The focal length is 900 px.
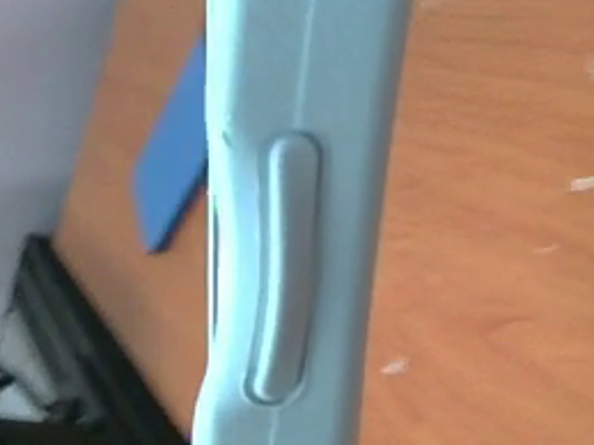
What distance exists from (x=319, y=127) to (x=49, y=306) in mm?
618

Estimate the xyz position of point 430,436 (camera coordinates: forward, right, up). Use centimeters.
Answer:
(28.0, 4.2, -6.8)

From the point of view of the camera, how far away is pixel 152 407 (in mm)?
463

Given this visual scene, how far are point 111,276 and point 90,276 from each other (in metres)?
0.042

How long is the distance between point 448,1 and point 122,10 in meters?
0.368

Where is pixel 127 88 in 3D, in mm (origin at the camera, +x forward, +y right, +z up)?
(596, -112, 87)

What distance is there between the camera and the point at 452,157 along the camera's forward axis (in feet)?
0.981

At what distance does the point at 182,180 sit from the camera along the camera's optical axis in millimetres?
470

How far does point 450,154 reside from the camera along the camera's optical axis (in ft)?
0.985

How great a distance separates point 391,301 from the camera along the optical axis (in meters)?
0.312

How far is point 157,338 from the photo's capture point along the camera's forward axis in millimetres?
478

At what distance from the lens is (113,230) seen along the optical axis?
0.571 m

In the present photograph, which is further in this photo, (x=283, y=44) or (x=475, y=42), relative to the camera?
(x=475, y=42)

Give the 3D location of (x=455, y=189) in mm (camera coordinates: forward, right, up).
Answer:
(294, 51, 10)

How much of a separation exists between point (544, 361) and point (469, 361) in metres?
0.030

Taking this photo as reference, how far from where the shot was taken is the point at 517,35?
0.284 m

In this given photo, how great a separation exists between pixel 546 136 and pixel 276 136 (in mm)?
226

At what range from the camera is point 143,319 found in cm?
50.2

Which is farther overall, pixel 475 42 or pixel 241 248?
pixel 475 42

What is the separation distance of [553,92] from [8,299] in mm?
594
